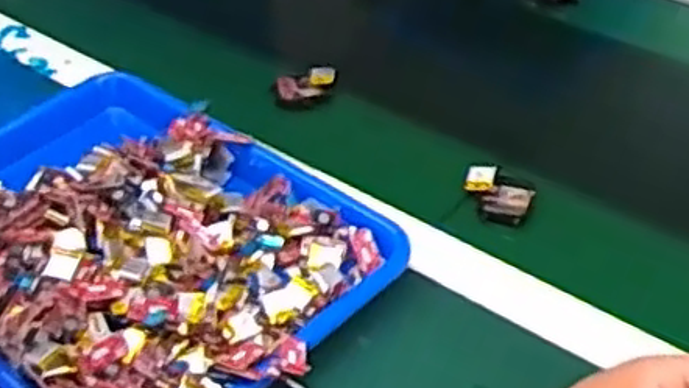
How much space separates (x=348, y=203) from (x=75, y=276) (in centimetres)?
18.3

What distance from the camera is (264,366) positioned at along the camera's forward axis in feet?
1.75

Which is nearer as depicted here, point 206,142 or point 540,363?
point 540,363

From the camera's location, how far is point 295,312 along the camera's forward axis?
0.59 m

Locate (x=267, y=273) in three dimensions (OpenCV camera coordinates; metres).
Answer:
(-0.049, 0.051, 0.612)

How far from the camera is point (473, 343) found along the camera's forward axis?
1.919 feet

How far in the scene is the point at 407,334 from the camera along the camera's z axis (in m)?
0.59

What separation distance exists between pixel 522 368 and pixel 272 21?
1.753 feet

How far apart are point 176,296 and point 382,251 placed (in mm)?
135

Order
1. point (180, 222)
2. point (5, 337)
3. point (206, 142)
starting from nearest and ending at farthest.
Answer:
point (5, 337) → point (180, 222) → point (206, 142)

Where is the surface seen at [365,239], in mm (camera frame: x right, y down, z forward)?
(14, 30, 628)

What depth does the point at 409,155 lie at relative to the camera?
2.483 feet

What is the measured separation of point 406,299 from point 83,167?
0.761 feet

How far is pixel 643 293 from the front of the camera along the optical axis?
0.60 metres

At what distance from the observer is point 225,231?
2.105 feet

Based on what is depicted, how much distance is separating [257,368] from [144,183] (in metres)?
0.16

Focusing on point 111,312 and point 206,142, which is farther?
point 206,142

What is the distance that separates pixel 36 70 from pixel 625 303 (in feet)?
1.73

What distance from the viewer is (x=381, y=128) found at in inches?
30.31

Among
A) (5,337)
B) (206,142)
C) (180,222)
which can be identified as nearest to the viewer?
(5,337)

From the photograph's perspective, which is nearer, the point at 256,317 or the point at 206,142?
the point at 256,317

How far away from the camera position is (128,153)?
0.65 metres

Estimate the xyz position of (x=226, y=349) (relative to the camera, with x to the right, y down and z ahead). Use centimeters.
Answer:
(-6.8, 9.1, 55.2)
